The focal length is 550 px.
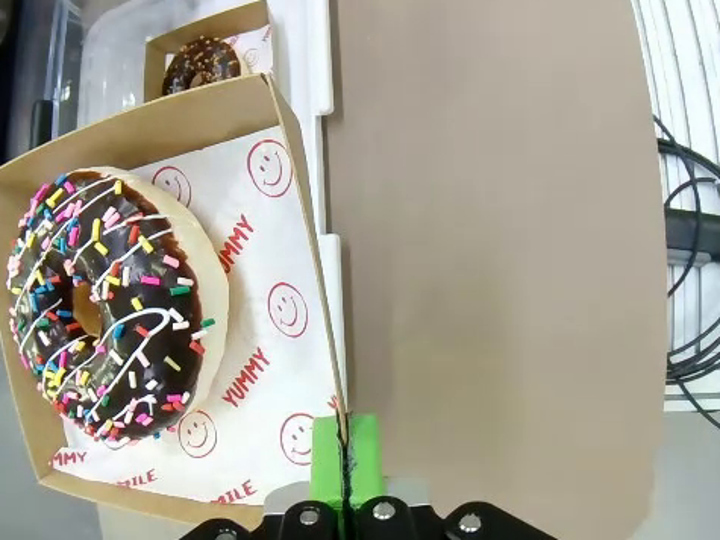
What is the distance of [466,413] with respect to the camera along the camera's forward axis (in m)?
0.420

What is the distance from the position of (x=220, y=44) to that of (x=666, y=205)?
44.3 cm

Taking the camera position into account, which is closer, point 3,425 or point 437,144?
point 437,144

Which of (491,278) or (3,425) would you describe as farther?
(3,425)

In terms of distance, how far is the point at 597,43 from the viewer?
378mm

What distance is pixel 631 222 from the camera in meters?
0.374

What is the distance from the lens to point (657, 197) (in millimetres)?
367

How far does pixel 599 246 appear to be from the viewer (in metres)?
0.384

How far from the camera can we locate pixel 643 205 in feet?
1.217

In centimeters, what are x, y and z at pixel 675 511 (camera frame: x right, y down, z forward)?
(79.6, 59.4, 112.0)

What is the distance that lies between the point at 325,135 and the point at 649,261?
281mm

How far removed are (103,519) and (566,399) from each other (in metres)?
1.995

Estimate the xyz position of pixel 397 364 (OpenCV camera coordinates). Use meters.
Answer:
(0.031, 0.076, 0.439)

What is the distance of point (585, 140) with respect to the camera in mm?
385

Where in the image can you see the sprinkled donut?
[105,311]

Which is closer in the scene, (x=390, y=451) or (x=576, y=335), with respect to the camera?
(x=576, y=335)

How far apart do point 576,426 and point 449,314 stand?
134 mm

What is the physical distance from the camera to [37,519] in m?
1.979
